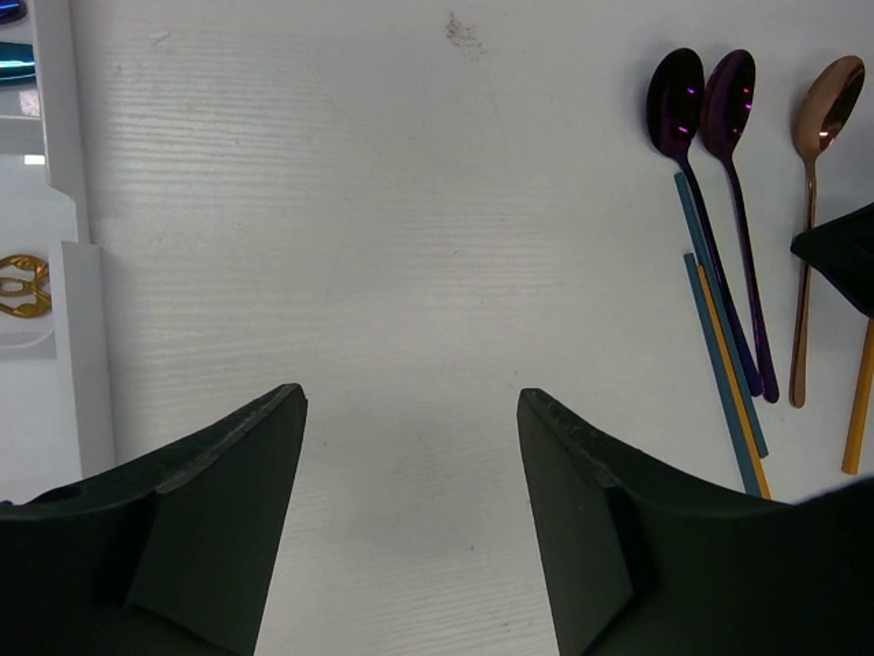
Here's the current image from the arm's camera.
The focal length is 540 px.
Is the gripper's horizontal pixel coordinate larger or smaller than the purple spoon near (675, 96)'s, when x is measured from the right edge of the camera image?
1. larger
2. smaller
1

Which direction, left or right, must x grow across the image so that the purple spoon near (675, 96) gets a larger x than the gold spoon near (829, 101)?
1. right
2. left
2

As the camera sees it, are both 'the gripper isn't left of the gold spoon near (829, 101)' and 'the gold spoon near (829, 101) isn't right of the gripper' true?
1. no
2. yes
1

